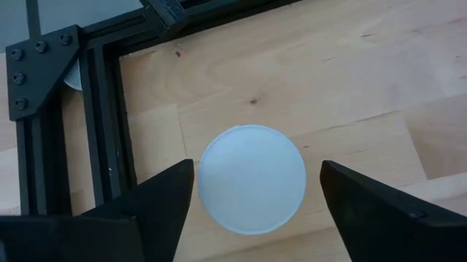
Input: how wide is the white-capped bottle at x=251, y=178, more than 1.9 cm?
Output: yep
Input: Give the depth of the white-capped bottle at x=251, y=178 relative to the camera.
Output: approximately 9.6 cm
